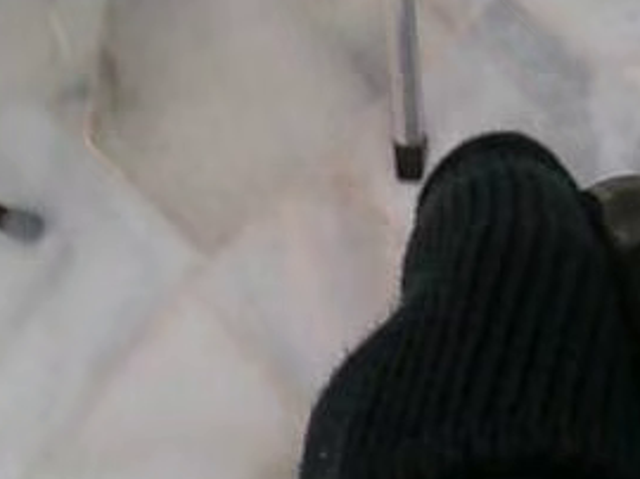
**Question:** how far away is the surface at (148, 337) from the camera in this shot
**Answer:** About 761 millimeters.

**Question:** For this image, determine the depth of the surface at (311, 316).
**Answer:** About 728 millimeters.

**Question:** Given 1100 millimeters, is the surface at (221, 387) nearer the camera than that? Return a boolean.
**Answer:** True

